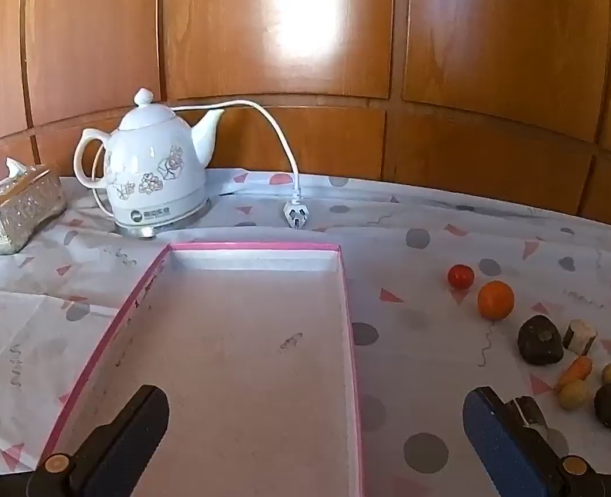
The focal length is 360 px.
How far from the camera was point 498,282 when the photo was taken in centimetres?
31.2

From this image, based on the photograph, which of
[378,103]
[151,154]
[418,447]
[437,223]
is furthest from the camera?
[378,103]

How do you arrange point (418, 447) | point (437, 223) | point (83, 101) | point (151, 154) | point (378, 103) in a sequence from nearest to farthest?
point (418, 447) < point (151, 154) < point (437, 223) < point (378, 103) < point (83, 101)

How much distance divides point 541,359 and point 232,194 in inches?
19.07

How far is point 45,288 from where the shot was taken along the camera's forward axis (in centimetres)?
34.4

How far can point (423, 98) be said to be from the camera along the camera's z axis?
0.490 meters

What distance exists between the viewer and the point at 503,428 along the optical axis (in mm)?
72

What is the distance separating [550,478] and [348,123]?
538 millimetres

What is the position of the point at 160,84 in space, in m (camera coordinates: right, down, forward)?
(-0.251, -0.289, 0.532)

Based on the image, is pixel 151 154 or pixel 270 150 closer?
pixel 151 154

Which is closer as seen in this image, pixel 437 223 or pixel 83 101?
pixel 437 223

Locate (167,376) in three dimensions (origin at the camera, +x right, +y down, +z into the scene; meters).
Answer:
(-0.105, 0.094, 0.239)

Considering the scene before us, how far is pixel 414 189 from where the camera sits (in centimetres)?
53.7

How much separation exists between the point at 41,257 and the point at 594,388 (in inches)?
26.98

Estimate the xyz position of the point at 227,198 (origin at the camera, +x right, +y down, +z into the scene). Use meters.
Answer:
(-0.123, -0.079, 0.547)

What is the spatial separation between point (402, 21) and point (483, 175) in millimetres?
280

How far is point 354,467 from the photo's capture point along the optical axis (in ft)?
0.532

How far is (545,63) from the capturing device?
41.4cm

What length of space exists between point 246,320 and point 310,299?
0.206 ft

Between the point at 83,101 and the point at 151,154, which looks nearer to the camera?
the point at 151,154

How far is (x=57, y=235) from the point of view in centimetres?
46.7

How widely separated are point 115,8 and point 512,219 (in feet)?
2.563

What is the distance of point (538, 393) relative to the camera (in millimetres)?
224
